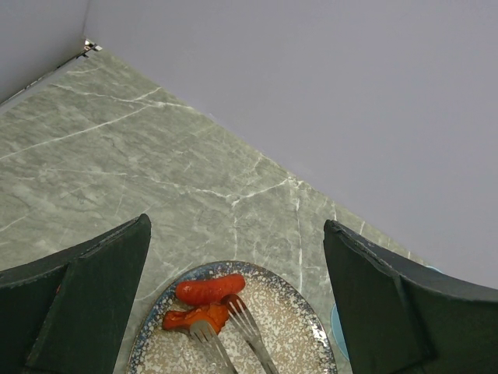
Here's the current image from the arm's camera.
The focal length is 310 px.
How much jaw opening does the red sausage require? Use cm. Digits only.
2.4
Depth-wise, the red sausage or the speckled plate: which comes first?
red sausage
